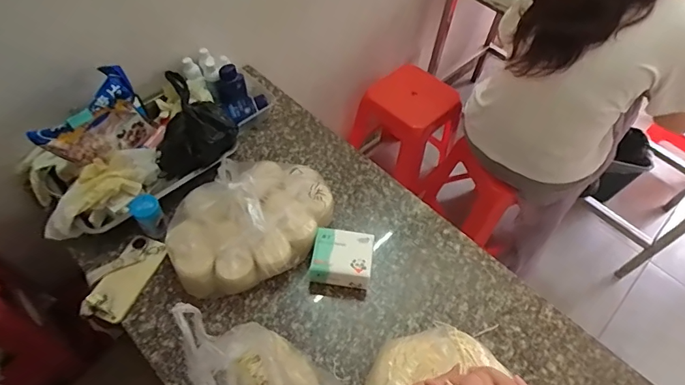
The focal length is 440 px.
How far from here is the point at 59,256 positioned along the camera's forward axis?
1.033m

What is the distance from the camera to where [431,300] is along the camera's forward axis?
822 mm

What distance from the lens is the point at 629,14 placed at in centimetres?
91.6

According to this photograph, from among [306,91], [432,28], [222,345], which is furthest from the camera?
[432,28]

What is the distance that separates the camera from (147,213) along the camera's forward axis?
0.817m

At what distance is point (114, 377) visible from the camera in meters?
1.038

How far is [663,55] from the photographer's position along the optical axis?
3.092 ft

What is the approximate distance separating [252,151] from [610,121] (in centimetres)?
86.4

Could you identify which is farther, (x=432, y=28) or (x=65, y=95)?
(x=432, y=28)

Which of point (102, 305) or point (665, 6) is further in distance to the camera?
point (665, 6)

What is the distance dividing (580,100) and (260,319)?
851 mm

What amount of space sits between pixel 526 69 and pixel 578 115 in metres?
0.163

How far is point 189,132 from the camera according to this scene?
95.9 centimetres

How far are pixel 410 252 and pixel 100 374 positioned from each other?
790mm

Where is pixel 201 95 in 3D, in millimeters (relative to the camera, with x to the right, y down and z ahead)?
(-326, -225, 1016)

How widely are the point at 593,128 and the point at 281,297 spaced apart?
83.5cm

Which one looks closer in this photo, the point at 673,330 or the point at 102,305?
the point at 102,305

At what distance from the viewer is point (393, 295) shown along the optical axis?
82.2 centimetres

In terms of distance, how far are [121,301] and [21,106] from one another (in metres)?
0.470

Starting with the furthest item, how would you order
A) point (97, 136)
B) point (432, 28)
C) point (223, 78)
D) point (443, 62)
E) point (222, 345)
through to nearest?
1. point (443, 62)
2. point (432, 28)
3. point (223, 78)
4. point (97, 136)
5. point (222, 345)

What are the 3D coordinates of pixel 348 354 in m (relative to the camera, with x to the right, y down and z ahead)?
(0.011, 0.281, 0.758)

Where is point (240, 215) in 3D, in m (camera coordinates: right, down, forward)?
(-0.181, 0.040, 0.774)

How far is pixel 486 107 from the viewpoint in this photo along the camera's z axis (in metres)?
1.214
